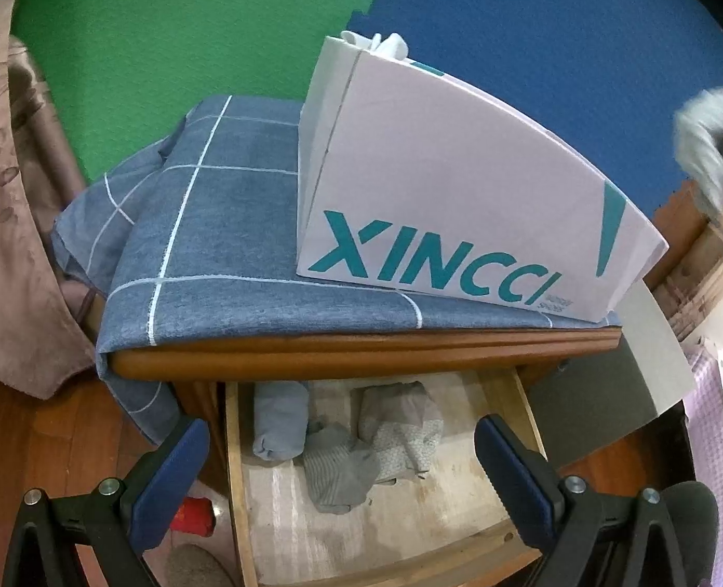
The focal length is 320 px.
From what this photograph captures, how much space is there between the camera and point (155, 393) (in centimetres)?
18.5

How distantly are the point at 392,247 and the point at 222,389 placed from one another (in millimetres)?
218

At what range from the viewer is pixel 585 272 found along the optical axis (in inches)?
7.38

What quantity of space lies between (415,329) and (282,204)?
0.12 m

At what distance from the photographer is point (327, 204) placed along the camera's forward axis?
13.5 cm

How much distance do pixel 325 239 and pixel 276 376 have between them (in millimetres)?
71

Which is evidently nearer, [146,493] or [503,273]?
[146,493]

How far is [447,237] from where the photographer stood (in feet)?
0.51

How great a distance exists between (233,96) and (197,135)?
153 millimetres

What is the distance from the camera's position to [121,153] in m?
0.40

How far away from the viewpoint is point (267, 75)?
397 millimetres

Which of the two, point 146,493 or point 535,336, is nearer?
point 146,493

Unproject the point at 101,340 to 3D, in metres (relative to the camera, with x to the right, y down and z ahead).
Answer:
(-0.119, 0.018, 0.109)

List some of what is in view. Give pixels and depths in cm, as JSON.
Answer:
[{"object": "box", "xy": [449, 195], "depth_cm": 13.7}, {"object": "blue checked cloth", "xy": [220, 242], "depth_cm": 16.1}, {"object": "wooden drawer", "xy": [397, 579], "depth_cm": 19.1}]

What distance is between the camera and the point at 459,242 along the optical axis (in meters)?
0.16

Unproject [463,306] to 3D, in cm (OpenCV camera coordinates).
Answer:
(6.1, 0.7, 18.5)

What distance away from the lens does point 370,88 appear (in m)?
0.10

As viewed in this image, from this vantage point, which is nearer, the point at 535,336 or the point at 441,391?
the point at 535,336
